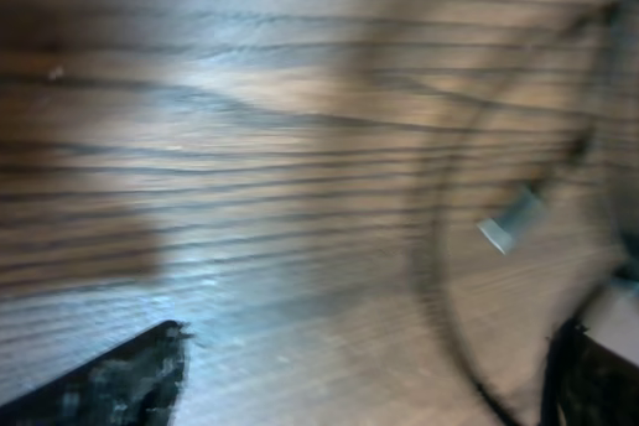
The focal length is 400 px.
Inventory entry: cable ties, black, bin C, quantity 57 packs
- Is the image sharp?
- No, much of the image is blurred, and there is a bluish glare on the surface.
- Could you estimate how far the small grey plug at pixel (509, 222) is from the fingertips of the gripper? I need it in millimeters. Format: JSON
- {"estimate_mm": 107}
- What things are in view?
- Wooden surface, dark cable, silvery connector, gripper tips
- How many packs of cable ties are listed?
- 57 packs
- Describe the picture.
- A blurry close-up shows a wood-grain surface with a dark cable and a silvery connector on the right, and dark gripper tips at the bottom corners.
